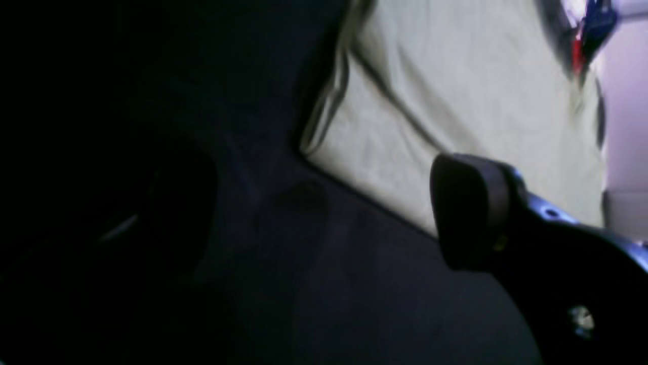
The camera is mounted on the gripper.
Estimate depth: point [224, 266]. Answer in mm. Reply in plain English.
Point [224, 266] sits about 116 millimetres away.

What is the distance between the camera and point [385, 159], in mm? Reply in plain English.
About 170 millimetres.

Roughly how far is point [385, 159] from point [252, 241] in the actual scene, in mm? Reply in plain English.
The distance is about 93 millimetres.

